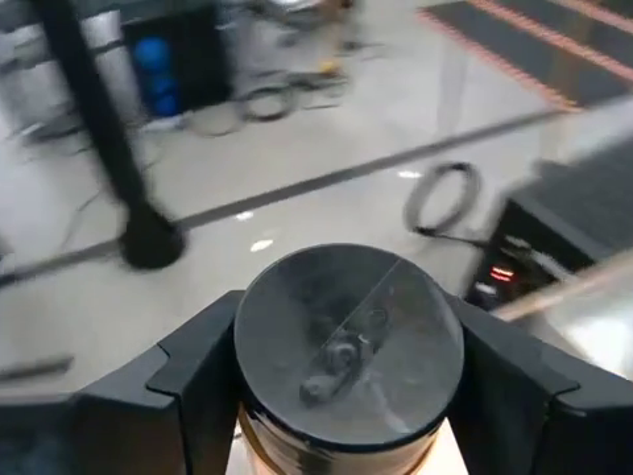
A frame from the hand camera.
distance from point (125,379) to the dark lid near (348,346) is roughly four centimetres
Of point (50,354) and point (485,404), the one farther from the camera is point (50,354).
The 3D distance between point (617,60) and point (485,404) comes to three hundred nine centimetres.
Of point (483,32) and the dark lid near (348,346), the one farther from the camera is point (483,32).
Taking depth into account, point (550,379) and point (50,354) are one hundred fifty-one centimetres apart.
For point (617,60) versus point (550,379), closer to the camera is point (550,379).
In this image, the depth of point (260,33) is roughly two hundred eighty-one centimetres.
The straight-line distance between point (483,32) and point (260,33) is one hundred forty-three centimetres.
